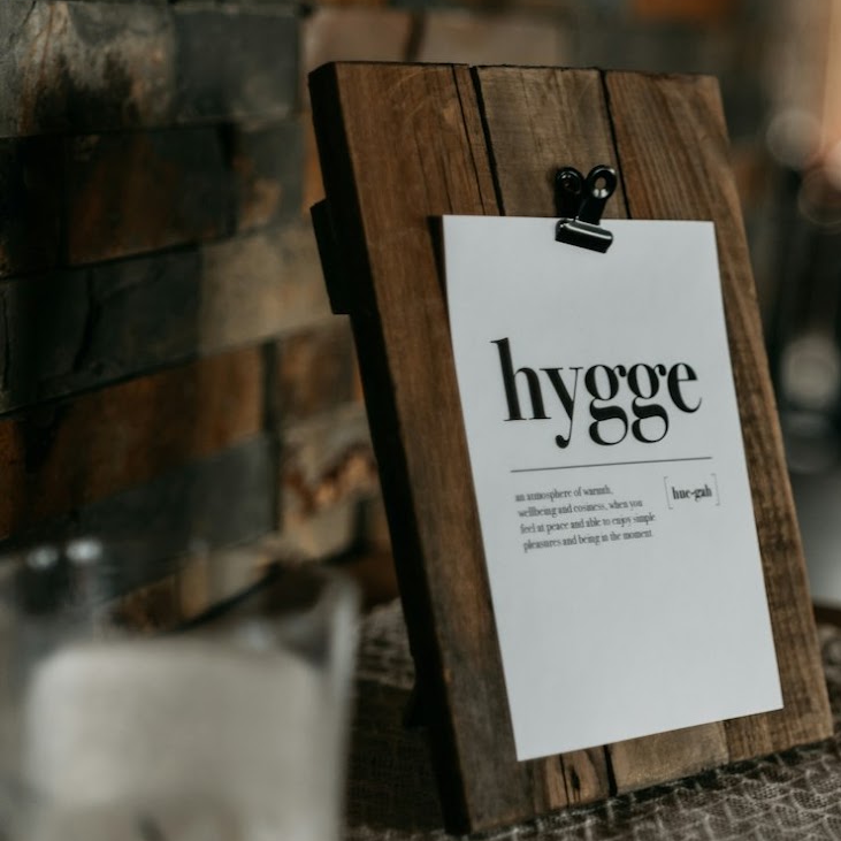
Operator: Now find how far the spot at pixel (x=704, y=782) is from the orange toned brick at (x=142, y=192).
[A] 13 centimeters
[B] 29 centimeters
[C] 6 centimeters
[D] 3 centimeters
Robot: [B] 29 centimeters
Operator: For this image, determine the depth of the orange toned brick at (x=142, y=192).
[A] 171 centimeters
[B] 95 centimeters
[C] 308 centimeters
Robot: [B] 95 centimeters
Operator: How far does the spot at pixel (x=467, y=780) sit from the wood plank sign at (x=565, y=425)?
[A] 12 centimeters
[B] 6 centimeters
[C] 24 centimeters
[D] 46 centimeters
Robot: [A] 12 centimeters
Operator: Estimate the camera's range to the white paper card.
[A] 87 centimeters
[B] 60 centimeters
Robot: [A] 87 centimeters
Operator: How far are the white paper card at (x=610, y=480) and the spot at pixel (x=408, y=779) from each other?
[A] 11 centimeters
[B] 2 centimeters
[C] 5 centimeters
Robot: [A] 11 centimeters
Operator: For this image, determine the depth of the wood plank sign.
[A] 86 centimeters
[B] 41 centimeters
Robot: [A] 86 centimeters
